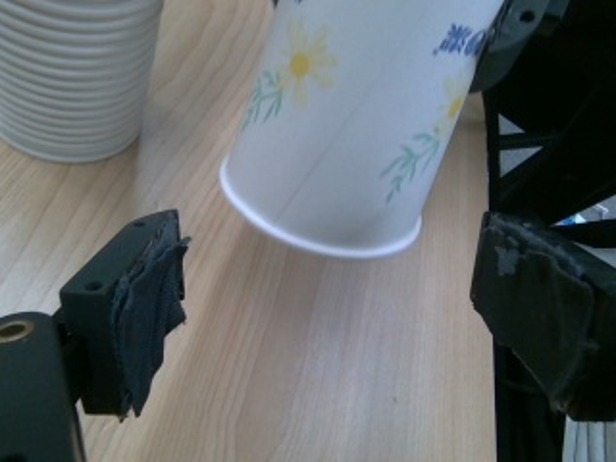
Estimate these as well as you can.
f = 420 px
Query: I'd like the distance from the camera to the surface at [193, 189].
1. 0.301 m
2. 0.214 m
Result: 2
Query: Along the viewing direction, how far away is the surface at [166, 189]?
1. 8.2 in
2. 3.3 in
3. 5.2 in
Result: 1
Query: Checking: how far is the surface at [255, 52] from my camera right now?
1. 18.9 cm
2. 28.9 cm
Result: 2
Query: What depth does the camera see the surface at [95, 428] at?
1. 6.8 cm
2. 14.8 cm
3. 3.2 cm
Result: 2
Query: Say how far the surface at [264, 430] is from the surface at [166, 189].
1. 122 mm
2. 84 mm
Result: 1
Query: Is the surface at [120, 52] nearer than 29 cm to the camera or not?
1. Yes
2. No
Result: 1
